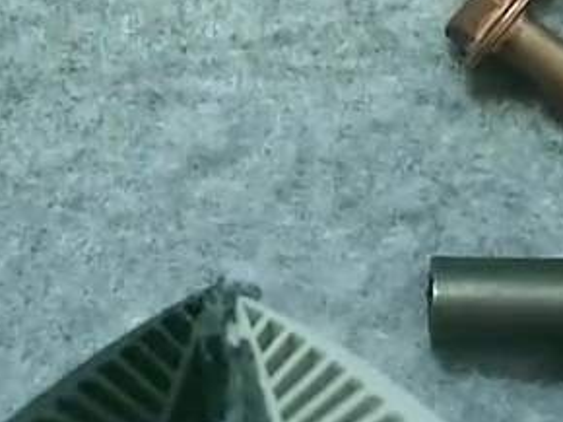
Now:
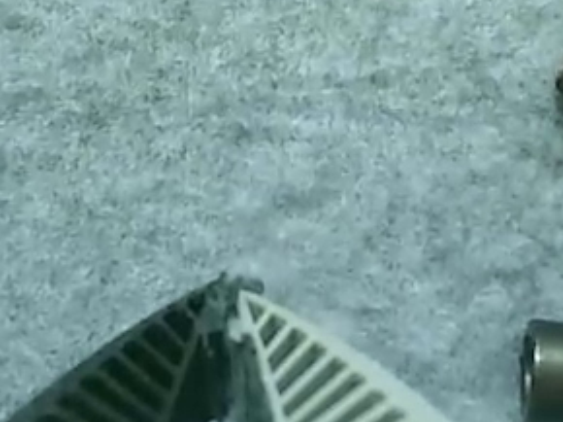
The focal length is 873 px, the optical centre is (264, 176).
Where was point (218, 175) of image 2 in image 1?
[135, 141]
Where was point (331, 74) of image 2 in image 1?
[236, 36]
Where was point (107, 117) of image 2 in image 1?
[26, 91]
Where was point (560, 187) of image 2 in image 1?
[456, 129]
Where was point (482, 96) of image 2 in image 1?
[380, 47]
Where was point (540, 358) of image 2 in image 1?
[438, 294]
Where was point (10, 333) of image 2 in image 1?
out of view
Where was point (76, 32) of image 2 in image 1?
out of view
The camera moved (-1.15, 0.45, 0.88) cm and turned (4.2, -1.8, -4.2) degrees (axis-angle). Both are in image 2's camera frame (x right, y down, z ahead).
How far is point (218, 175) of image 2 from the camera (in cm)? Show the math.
Match in image 1: (135, 141)
Lens distortion: small
With the camera's turn undone = (135, 141) rotated by (-4.2, 1.8, 4.2) degrees = (164, 197)
Disparity in x = 164 - 218 = -54 px
Pixels from centre = 164 - 264 = -100 px
Depth = (focal length * move right - pixels from centre * move ahead) / disparity = (873 * (-1.15) - (-100) * 0.88) / (-54) = (-1003.95 - (-88)) / (-54) = -915.95 / (-54) = 17.0 cm
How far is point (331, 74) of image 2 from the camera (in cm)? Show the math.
Match in image 1: (236, 36)
Lens distortion: small
With the camera's turn undone = (236, 36) rotated by (-4.2, 1.8, 4.2) degrees = (271, 100)
Disparity in x = 271 - 331 = -60 px
Pixels from centre = 271 - 264 = 7 px
Depth = (focal length * move right - pixels from centre * move ahead) / disparity = (873 * (-1.15) - 7 * 0.88) / (-60) = (-1003.95 - 6.16) / (-60) = -1010.11 / (-60) = 16.8 cm
